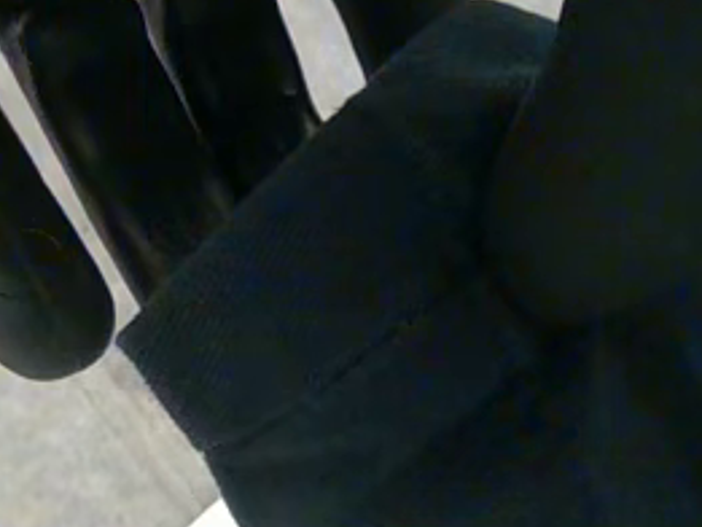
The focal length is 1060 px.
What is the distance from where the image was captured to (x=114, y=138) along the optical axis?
5.25 inches

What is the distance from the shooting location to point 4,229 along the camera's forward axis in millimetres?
124

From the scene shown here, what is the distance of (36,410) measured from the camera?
0.69 m

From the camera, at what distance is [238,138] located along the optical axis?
0.14m

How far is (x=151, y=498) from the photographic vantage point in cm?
72.9

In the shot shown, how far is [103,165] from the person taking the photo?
13.4 centimetres
